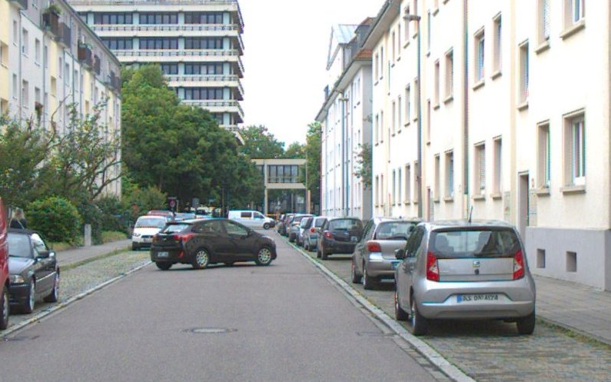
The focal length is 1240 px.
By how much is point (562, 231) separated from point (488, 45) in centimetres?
972

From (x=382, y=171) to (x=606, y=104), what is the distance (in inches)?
1571

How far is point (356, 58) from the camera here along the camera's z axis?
74113 millimetres

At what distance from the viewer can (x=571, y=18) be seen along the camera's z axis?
85.2 feet

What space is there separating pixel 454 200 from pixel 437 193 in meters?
4.19

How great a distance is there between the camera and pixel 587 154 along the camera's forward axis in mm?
24068

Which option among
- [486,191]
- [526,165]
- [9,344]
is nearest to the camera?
[9,344]

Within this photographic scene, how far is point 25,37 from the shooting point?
70.8 meters

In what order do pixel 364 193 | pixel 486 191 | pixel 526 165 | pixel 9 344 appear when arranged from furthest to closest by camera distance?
pixel 364 193, pixel 486 191, pixel 526 165, pixel 9 344

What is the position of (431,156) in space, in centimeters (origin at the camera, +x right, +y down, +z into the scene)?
(445, -116, 4393)

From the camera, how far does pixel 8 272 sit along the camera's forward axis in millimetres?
18150

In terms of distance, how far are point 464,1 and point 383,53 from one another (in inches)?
943

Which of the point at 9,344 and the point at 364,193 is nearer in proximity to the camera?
the point at 9,344

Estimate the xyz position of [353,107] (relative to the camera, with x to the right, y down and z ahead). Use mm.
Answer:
(3073, -5105, 79488)

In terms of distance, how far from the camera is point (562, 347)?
48.5ft

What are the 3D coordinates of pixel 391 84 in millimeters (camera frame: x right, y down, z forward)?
(4033, -4727, 58148)

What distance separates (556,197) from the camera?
2663cm

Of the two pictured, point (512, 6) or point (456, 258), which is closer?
point (456, 258)

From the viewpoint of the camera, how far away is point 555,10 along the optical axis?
26.7m

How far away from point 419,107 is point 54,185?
20.4m

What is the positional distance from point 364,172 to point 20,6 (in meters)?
21.3

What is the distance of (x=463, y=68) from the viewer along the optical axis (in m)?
37.6
